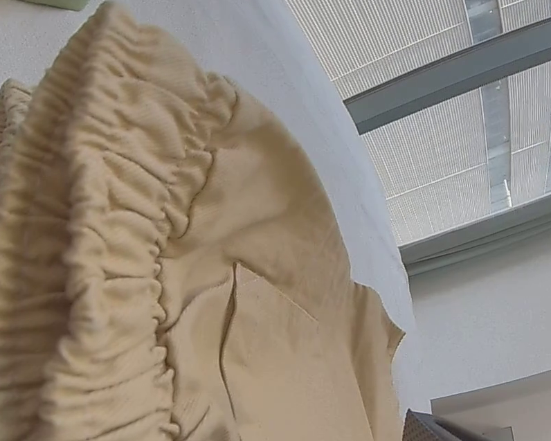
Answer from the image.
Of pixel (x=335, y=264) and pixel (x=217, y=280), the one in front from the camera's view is pixel (x=217, y=280).
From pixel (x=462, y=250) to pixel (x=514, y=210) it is 36.6 centimeters.
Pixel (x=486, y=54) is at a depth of 126.8 centimeters.
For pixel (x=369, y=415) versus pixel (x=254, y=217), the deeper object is pixel (x=369, y=415).
